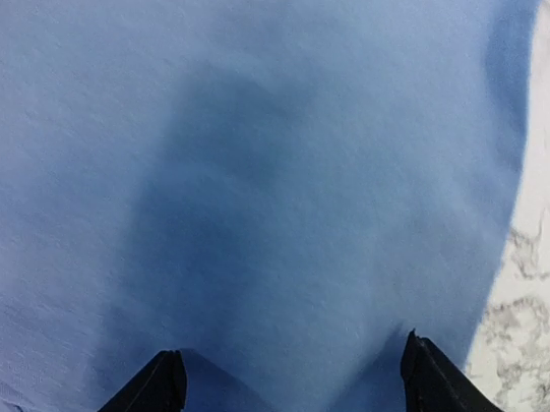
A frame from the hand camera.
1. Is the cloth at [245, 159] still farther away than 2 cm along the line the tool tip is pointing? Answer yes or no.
yes
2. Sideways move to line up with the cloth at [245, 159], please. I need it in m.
The off-center distance of the cloth at [245, 159] from the gripper centerline is 0.012 m left.
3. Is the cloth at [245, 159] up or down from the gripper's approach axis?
For pointing at the cloth at [245, 159], the required vertical shift in the gripper's own frame is up.
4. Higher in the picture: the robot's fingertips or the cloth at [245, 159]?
The cloth at [245, 159] is higher in the picture.
